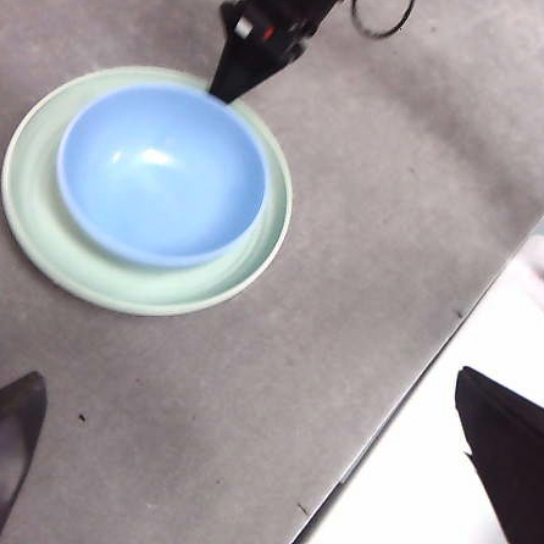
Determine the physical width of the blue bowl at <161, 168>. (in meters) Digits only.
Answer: 0.161
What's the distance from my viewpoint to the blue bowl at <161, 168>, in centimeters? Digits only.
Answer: 46.3
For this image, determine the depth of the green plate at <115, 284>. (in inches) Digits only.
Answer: 15.9
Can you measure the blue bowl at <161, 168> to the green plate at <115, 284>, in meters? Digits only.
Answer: 0.114
